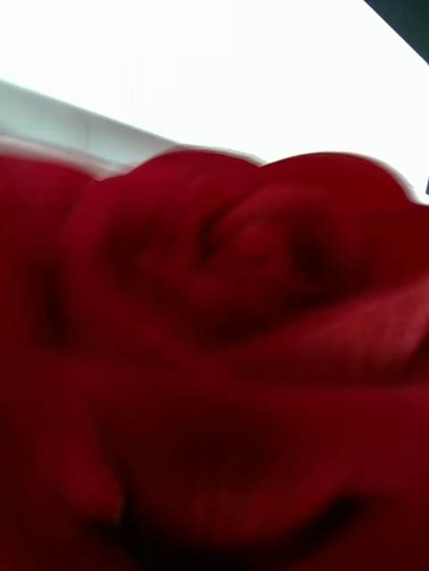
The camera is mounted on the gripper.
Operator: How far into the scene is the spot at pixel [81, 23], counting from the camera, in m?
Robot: Around 0.164 m.
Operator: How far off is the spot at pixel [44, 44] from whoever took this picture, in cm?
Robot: It's about 15.7 cm away.
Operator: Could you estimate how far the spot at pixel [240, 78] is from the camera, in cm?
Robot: I'd estimate 21.5 cm.
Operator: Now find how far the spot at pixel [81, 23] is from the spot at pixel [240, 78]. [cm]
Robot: Around 9.5 cm.
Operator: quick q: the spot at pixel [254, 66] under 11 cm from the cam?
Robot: Nope
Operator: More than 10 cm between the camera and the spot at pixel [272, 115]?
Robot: Yep
